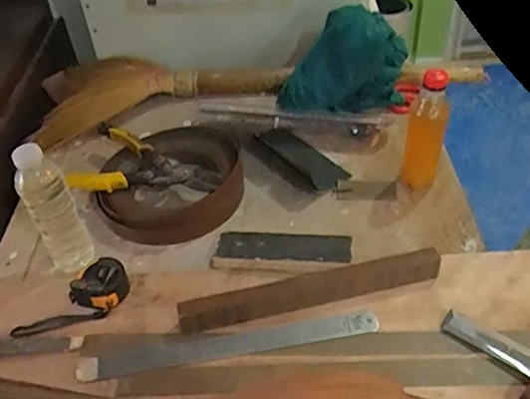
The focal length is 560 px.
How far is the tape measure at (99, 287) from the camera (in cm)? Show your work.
Edges: (69, 284), (130, 284)
Real size ≈ 7.4 cm
Size in pixels = 130 - 69 = 61 px
Depth = focal length · real size / size in pixels = 560 · 7.4 / 61 = 67.9 cm
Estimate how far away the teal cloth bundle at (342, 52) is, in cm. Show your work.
Edges: (276, 100), (403, 100)
Real size ≈ 21.2 cm
Size in pixels = 403 - 276 = 127 px
Depth = focal length · real size / size in pixels = 560 · 21.2 / 127 = 93.5 cm
